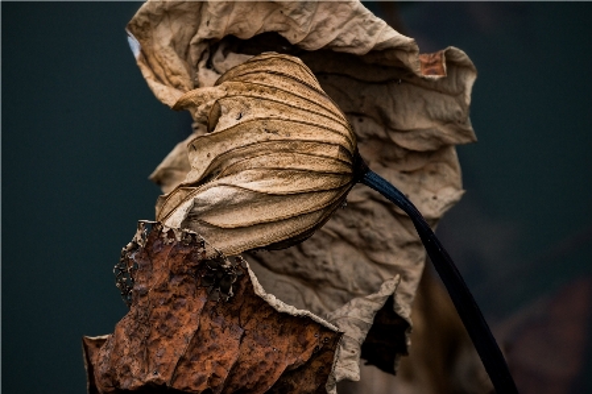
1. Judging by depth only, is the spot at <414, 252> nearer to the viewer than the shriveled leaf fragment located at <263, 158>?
no
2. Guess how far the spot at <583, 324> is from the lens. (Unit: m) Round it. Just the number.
0.75
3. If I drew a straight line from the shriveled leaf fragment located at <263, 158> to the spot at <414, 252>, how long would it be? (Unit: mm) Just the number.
147
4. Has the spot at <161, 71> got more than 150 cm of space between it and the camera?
no
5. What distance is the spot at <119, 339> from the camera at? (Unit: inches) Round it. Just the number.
22
